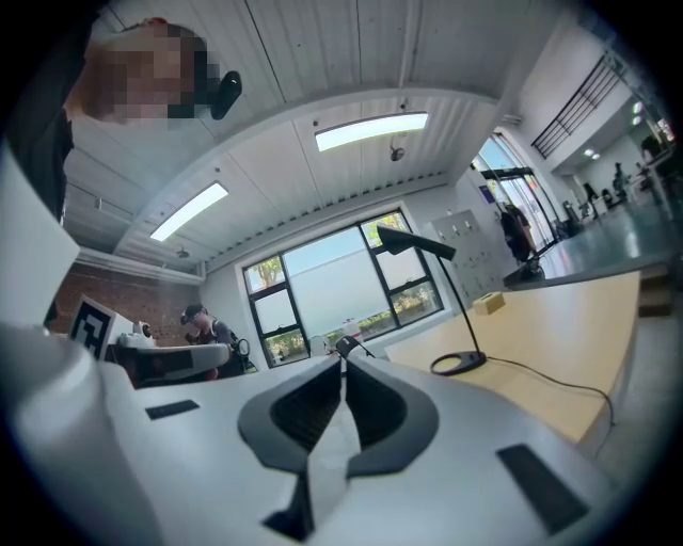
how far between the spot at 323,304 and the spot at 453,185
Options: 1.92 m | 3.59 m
3.59 m
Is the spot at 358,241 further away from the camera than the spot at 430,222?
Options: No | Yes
Yes
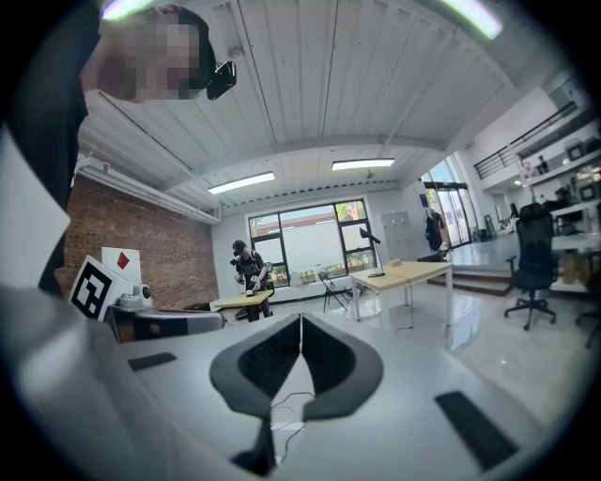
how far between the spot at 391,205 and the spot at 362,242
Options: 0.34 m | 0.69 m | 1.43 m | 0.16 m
1.43 m
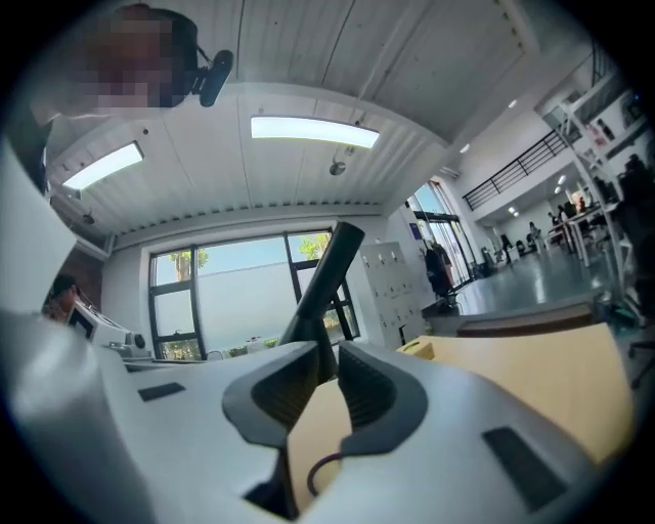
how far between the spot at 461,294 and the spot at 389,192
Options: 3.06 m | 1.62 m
3.06 m
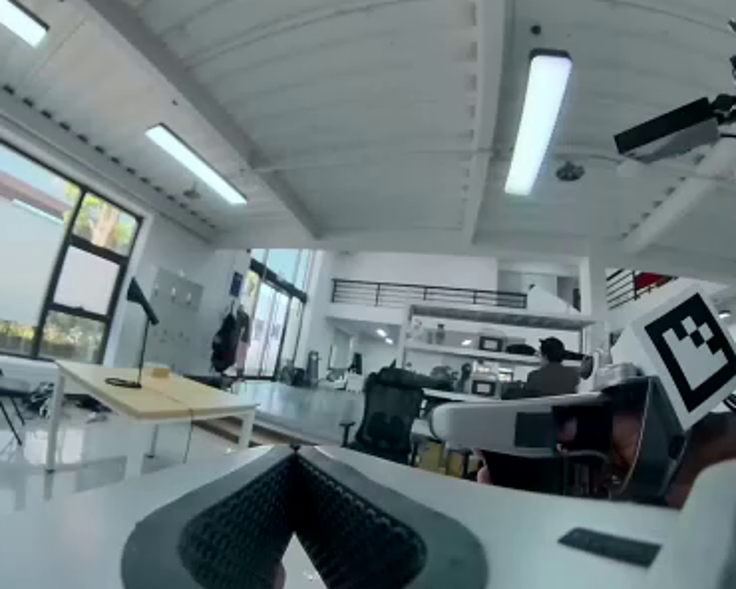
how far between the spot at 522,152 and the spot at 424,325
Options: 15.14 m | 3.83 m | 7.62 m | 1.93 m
1.93 m
